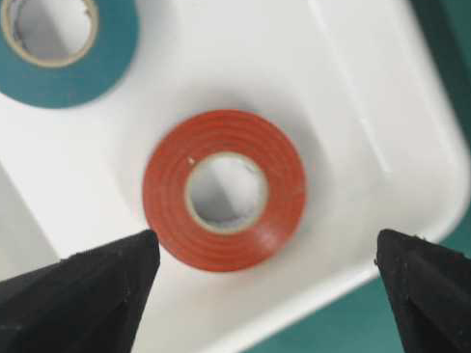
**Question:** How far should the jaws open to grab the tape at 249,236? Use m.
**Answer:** around 0.073 metres

